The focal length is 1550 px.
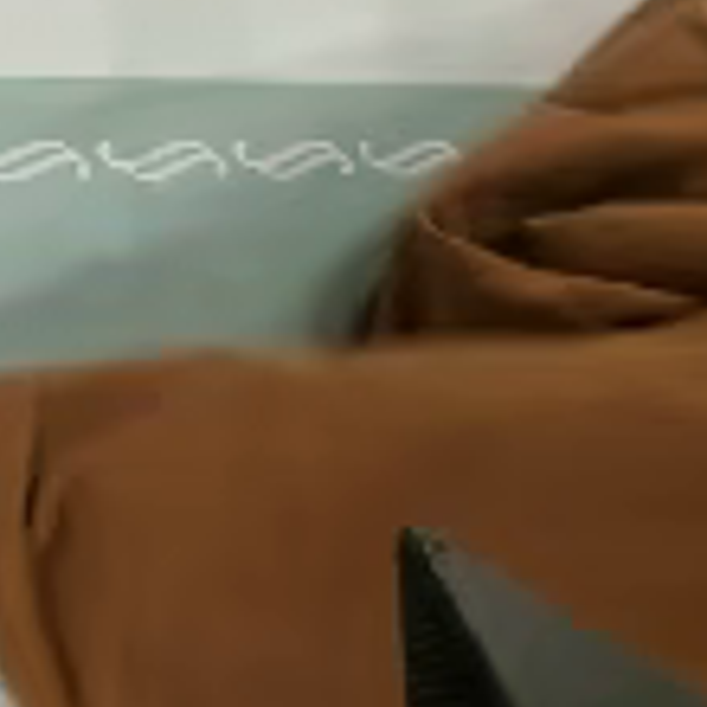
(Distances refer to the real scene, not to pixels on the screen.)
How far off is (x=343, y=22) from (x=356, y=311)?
70 mm

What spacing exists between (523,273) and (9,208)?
13.2 centimetres

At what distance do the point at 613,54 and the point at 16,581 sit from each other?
0.211 meters

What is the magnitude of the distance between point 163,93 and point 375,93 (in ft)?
0.188

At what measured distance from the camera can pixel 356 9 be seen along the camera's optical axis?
14.79 inches

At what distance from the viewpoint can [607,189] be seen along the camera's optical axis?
413 millimetres

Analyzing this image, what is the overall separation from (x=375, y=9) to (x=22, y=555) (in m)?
0.158

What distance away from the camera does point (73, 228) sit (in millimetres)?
339

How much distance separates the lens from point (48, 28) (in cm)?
33.4

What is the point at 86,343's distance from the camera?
341 millimetres

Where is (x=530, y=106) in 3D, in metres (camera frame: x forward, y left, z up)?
(0.404, -0.045, 0.064)

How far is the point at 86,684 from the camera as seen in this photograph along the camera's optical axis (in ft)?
1.083

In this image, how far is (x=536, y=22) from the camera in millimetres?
404

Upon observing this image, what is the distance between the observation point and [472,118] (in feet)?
1.296

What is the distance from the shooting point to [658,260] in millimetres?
409

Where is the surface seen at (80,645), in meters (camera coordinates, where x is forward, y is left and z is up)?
(0.329, 0.059, -0.063)

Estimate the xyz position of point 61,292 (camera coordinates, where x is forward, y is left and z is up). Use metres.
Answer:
(0.338, 0.065, 0.014)

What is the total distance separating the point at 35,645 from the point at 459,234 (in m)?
0.147
